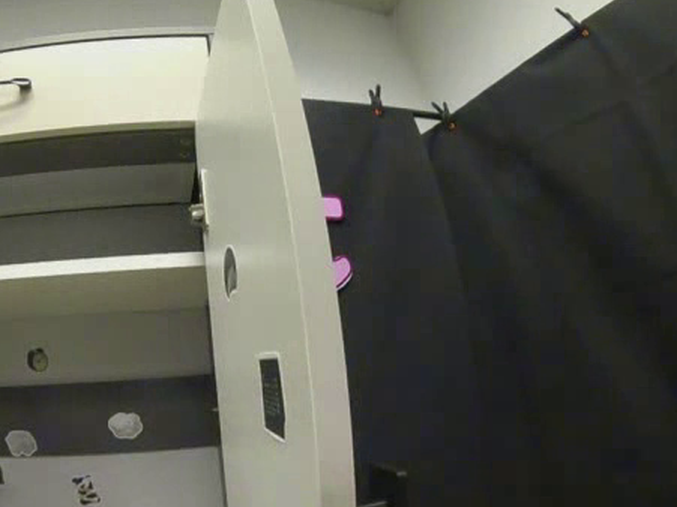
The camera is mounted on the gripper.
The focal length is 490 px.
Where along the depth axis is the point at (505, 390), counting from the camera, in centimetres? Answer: about 101.4 centimetres
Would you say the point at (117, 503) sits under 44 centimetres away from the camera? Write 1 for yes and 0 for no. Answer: 0
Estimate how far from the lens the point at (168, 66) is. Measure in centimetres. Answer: about 54.1 centimetres
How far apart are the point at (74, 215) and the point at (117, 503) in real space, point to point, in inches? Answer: about 20.9 inches
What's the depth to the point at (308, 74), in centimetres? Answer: about 199.6 centimetres
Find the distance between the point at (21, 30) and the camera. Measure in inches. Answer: about 61.8 inches
